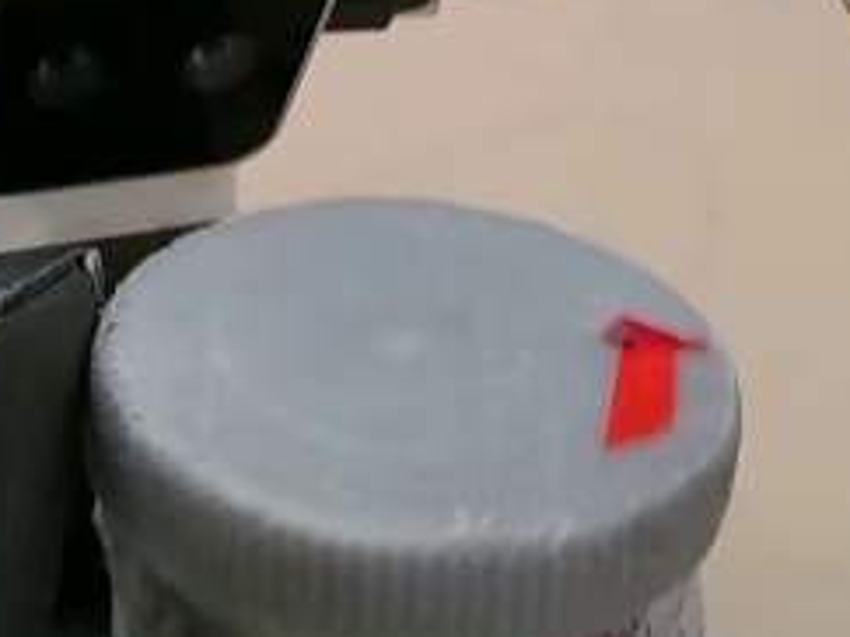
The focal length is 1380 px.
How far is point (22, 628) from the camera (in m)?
0.078
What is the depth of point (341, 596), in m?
0.080
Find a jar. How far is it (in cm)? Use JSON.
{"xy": [404, 565], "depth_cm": 8.0}
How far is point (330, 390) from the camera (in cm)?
9.0
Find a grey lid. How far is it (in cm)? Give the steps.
Pixel: (351, 400)
Edges: (96, 427), (736, 427)
Apparent size = 736 - 96 = 640 px
Real size ~ 4.2 cm
Distance = focal length * real size / apparent size = 1380 * 4.2 / 640 = 9.1 cm
